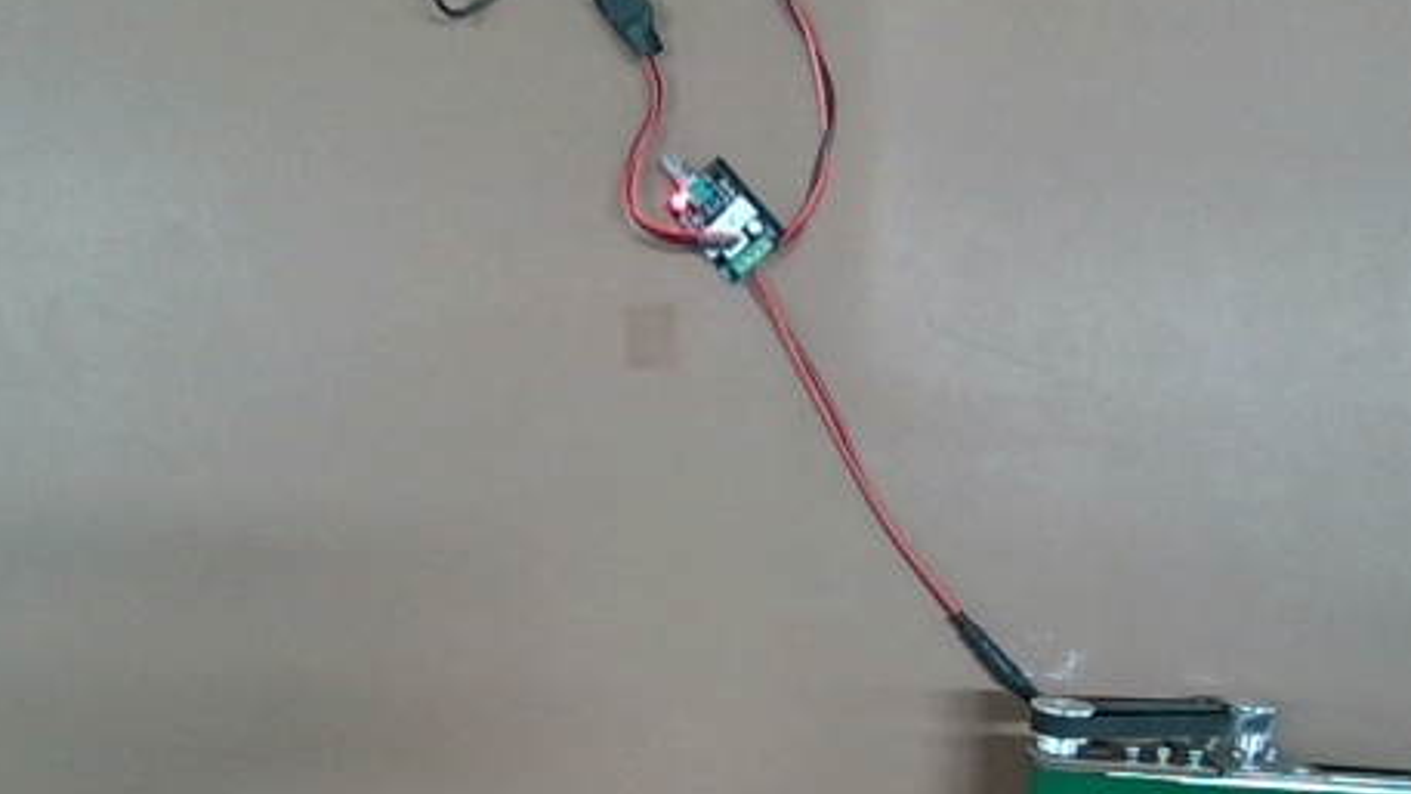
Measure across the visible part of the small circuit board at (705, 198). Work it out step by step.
Physical size ≈ 6.4 cm
Endpoints: (671, 159), (761, 260)
Size in the image = √((761 − 671)² + (260 − 159)²) = 135 px
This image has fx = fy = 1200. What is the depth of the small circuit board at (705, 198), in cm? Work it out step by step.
Distance = focal length × physical size / size in the image = 1200 × 6.4 / 135 = 56.9 cm
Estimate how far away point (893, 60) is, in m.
0.558
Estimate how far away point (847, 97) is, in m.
0.559
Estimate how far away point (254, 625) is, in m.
0.579
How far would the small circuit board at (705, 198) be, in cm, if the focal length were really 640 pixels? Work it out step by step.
Distance = focal length × physical size / size in the image = 640 × 6.4 / 135 = 30.3 cm
